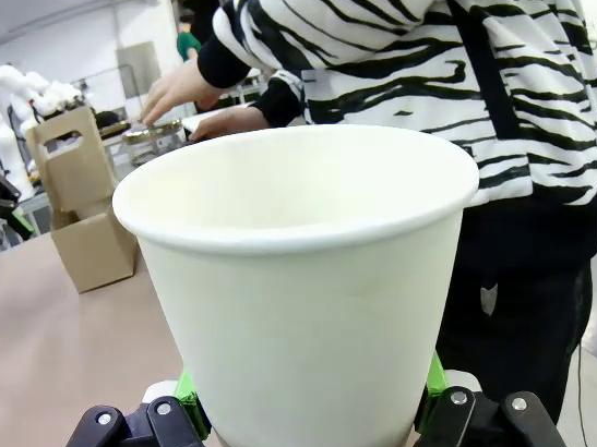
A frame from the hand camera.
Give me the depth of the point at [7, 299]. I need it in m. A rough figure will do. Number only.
0.5

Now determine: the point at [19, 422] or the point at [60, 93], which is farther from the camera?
point at [60, 93]

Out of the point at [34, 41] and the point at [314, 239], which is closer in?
point at [314, 239]

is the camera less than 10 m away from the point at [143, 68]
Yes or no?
yes

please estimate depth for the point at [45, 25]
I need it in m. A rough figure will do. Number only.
4.7

